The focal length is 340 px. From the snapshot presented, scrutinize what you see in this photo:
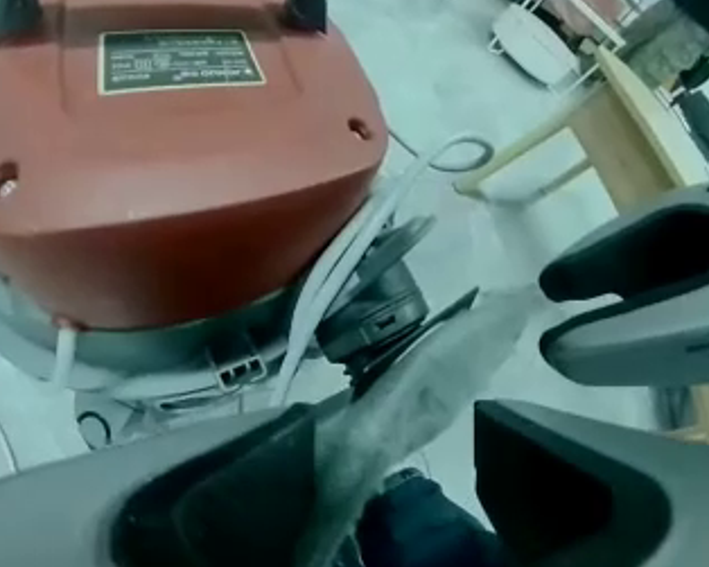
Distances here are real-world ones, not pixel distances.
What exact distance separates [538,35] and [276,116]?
178.6 cm

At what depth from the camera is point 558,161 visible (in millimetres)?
1137

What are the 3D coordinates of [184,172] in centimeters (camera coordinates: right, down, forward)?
(-4.9, -3.0, 8.9)

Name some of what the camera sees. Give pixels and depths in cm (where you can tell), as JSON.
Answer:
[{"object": "red vacuum cleaner", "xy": [161, 143], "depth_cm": 9.0}, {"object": "thin grey dust bag", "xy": [403, 398]}]

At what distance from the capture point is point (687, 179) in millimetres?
366

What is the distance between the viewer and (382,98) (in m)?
0.838

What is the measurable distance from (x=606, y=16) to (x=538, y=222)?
196.8cm

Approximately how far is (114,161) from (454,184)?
2.771 feet

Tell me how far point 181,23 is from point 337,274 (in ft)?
0.418

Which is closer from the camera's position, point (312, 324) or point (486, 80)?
point (312, 324)

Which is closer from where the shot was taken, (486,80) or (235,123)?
(235,123)

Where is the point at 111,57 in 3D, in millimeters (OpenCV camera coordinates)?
(-90, -77, 94)

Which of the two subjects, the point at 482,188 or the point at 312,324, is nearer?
the point at 312,324

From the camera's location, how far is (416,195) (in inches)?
29.90

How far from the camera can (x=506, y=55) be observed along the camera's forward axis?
1.372 metres

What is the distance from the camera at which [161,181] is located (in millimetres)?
86

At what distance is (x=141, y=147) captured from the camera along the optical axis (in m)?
0.087

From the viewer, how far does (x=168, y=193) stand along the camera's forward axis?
0.085m
